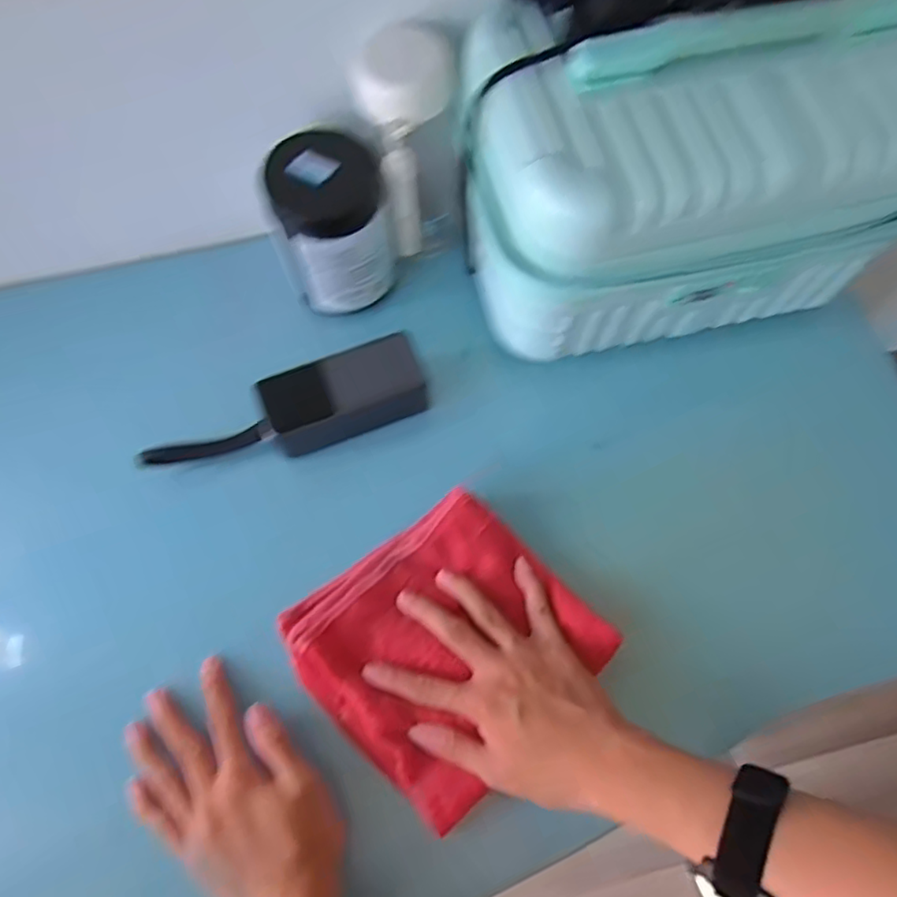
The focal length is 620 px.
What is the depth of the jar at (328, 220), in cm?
50.9
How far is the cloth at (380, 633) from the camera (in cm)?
42.8
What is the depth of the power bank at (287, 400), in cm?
48.7
